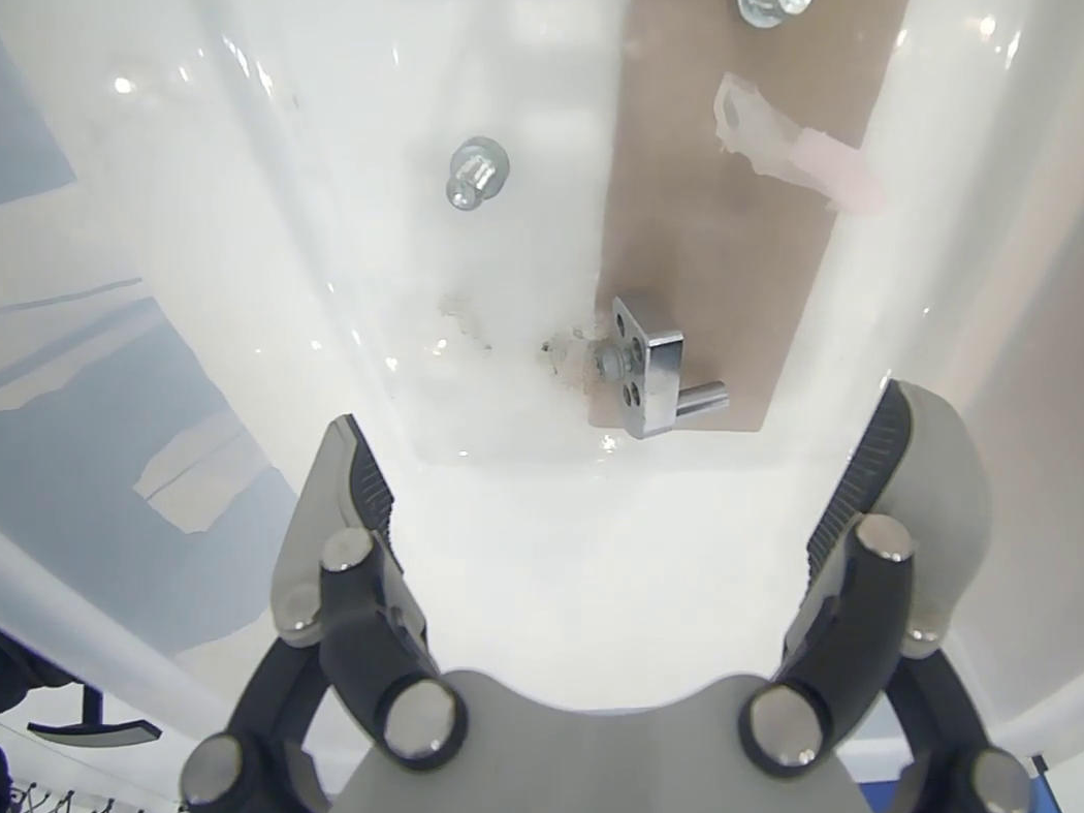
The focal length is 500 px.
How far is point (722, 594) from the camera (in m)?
0.266
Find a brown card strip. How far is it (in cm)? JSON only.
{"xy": [730, 245], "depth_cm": 13.9}
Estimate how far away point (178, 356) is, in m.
0.149
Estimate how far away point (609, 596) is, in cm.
26.1
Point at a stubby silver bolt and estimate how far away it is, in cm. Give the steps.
Pixel: (478, 169)
Edge pixels: (454, 153), (495, 194)
Span in pixels = √((495 − 454)² + (194 − 153)²) = 58 px
Physical span ≈ 1.4 cm
Depth = focal length × physical span / span in pixels = 500 × 1.4 / 58 = 12.1 cm
